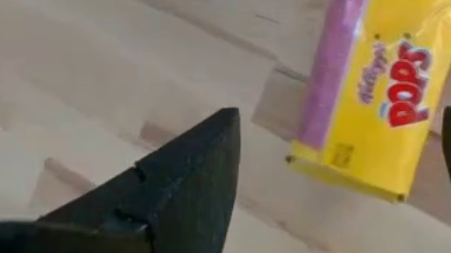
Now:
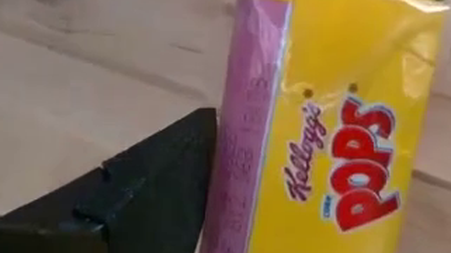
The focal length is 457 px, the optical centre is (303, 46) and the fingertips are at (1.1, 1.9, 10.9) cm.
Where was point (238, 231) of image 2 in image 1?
[322, 121]
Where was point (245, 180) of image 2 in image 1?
[330, 89]
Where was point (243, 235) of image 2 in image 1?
[326, 123]
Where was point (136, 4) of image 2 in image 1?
out of view
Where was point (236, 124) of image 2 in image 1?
[329, 52]
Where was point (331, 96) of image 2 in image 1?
[391, 39]
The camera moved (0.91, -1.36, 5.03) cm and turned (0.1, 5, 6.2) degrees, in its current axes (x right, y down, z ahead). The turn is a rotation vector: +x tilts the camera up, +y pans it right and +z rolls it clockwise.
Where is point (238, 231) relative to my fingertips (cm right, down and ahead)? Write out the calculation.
Match in image 1: (322, 121)
Lens distortion: small
Corrected for the turn = (322, 121) rotated by (-0.1, -5, -6.2) degrees = (290, 121)
Parallax in y = 121 - 231 = -110 px
Pixels from centre = 121 - 46 = 75 px
Depth = (focal length * move down - pixels from centre * move ahead) / parallax = (457 * (-1.36) - 75 * 5.03) / (-110) = (-621.52 - 377.25) / (-110) = -998.77 / (-110) = 9.1 cm
Right of the camera = (x - centre x) * depth / focal length = (238 - 303) * 9.1 / 457 = -1.3 cm
Down from the camera = (y - centre y) * depth / focal length = (231 - 46) * 9.1 / 457 = 3.7 cm
From the fingertips = (right, down, depth) - fingertips = (-1.3, 3.7, 9.1) - (1.1, 1.9, 10.9) = (-2.4, 1.8, -1.8) cm
Would the fingertips close on that exact spot? maybe
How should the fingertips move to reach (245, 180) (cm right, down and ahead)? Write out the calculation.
Match in image 1: (330, 89)
Lens distortion: small
Corrected for the turn = (330, 89) rotated by (-0.1, -5, -6.2) degrees = (295, 89)
Parallax in y = 89 - 180 = -91 px
Pixels from centre = 89 - 46 = 43 px
Depth = (focal length * move down - pixels from centre * move ahead) / parallax = (457 * (-1.36) - 43 * 5.03) / (-91) = (-621.52 - 216.29) / (-91) = -837.81 / (-91) = 9.2 cm
Right of the camera = (x - centre x) * depth / focal length = (245 - 303) * 9.2 / 457 = -1.2 cm
Down from the camera = (y - centre y) * depth / focal length = (180 - 46) * 9.2 / 457 = 2.7 cm
From the fingertips = (right, down, depth) - fingertips = (-1.2, 2.7, 9.2) - (1.1, 1.9, 10.9) = (-2.3, 0.8, -1.7) cm
Would the fingertips close on that exact spot? maybe
